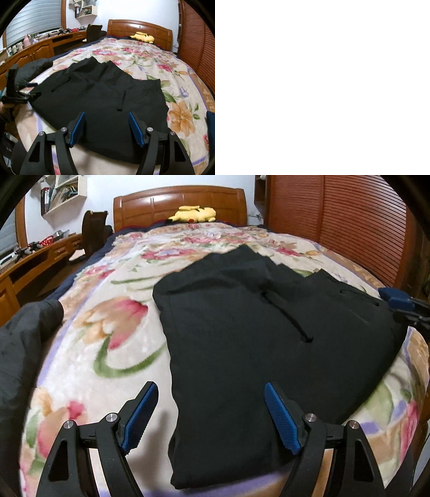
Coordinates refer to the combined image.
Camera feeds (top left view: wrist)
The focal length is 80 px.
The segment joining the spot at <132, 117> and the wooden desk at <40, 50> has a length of 117.7cm.
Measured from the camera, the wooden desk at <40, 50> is 69.2cm away.
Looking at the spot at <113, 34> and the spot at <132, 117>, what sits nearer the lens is the spot at <132, 117>.
